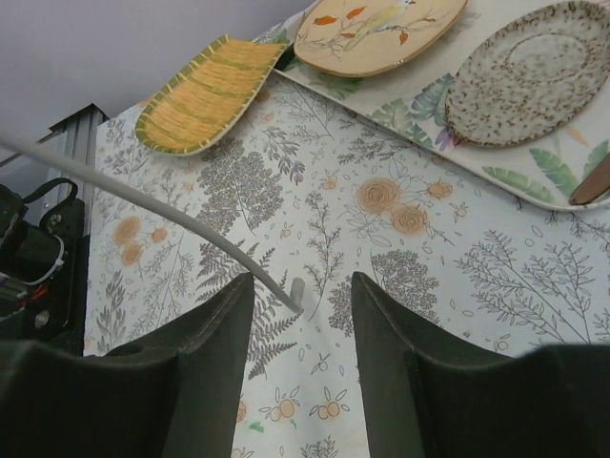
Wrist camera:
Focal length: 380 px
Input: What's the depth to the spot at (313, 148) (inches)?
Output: Somewhere near 16.2 in.
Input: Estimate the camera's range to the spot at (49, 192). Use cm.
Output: It's about 55.9 cm away.
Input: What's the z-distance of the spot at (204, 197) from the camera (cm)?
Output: I'd estimate 43.2 cm.
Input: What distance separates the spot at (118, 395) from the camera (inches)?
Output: About 1.9 in from the camera.
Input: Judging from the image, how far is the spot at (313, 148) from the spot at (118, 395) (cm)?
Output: It comes to 38.2 cm.
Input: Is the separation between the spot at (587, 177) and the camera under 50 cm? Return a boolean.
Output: true
